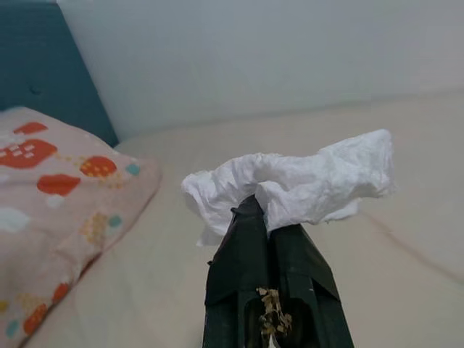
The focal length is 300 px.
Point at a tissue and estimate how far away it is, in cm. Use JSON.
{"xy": [305, 182], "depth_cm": 8.6}
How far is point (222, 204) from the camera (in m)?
0.113
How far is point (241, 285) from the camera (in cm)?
6.3
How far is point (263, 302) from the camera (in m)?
0.063
